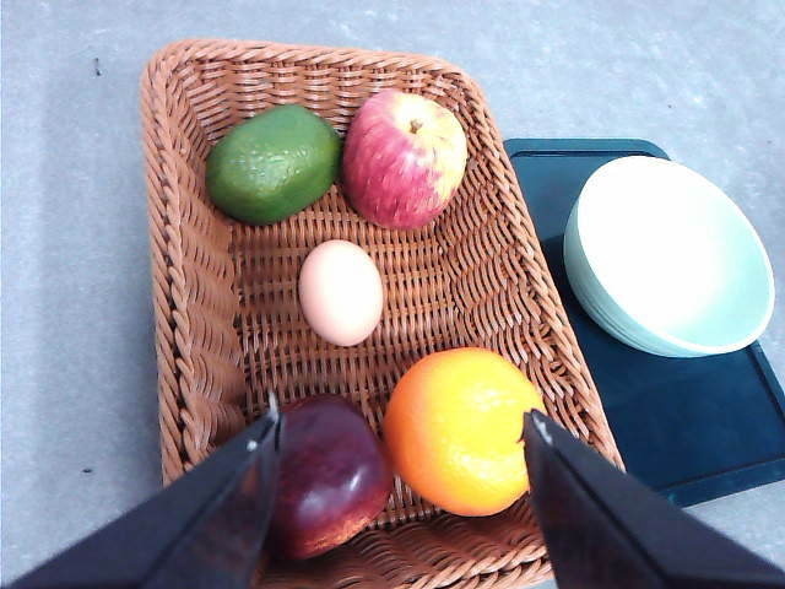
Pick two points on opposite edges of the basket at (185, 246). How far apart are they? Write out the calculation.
True span ≈ 19.8 cm
Opposite edges: (152, 262), (538, 247)
Apparent span = √((538 - 152)² + (262 - 247)²) = 386 px
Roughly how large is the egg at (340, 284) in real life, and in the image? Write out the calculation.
True span ≈ 5.7 cm
Opposite edges: (340, 241), (340, 346)
Apparent span = 346 - 241 = 105 px
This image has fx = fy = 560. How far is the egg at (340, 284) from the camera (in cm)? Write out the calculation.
Distance = focal length · true span / apparent span = 560 · 5.7 / 105 = 30.4 cm
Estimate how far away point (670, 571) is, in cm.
7.0
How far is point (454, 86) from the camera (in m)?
0.356
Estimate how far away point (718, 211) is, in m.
0.390
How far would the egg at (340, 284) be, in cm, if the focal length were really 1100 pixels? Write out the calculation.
Distance = focal length · true span / apparent span = 1100 · 5.7 / 105 = 59.7 cm
